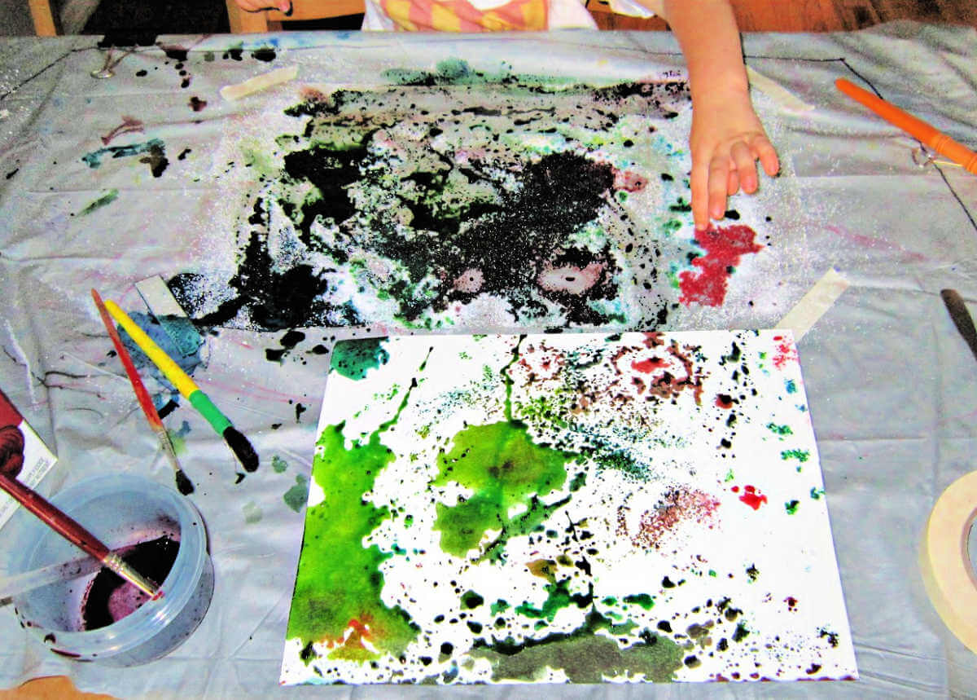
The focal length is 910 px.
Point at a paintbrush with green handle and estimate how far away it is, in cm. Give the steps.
Pixel: (187, 387)
Endpoints: (107, 299), (256, 468)
Apparent size = sqrt((256 - 107)**2 + (468 - 299)**2) = 225 px
Actual size ~ 17.4 cm
Depth = focal length * actual size / apparent size = 910 * 17.4 / 225 = 70.4 cm
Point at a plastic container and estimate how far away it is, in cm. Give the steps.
Pixel: (116, 529)
Endpoints: (36, 635), (196, 509)
Apparent size = sqrt((196 - 36)**2 + (635 - 509)**2) = 204 px
Actual size ~ 13.7 cm
Depth = focal length * actual size / apparent size = 910 * 13.7 / 204 = 61.1 cm
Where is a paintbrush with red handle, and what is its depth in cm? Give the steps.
Pixel: (142, 397)
Endpoints: (92, 289), (190, 493)
Apparent size = sqrt((190 - 92)**2 + (493 - 289)**2) = 226 px
Actual size ~ 17.7 cm
Depth = focal length * actual size / apparent size = 910 * 17.7 / 226 = 71.3 cm
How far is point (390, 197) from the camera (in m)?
0.828
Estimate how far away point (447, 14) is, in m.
1.014
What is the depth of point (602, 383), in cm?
70.1
